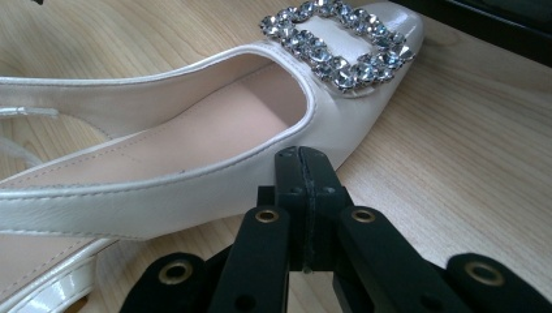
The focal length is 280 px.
**Question:** Let me check the distance from the point at [447, 188] to the point at [449, 37]. Report lengths in cm. Round it. Say it as you would aloud.
**Answer:** eight centimetres

**Question:** distance from camera to the point at [504, 226] (cm)? Round it. Say it as you would aloud.
**Answer:** ten centimetres

**Question:** Length of the straight line joining the point at [266, 240] and the point at [504, 226] (cm)? Round it. Say it as you would aloud.
**Answer:** ten centimetres

**Question:** Give me the depth of the point at [440, 235]. Report lengths in cm. Round it. Say it as you would aloud.
**Answer:** eleven centimetres

**Question:** Tell me the distance from the camera to the point at [449, 37]. Report lengths in cm. Round it. Say it as you would aloud.
**Answer:** fourteen centimetres

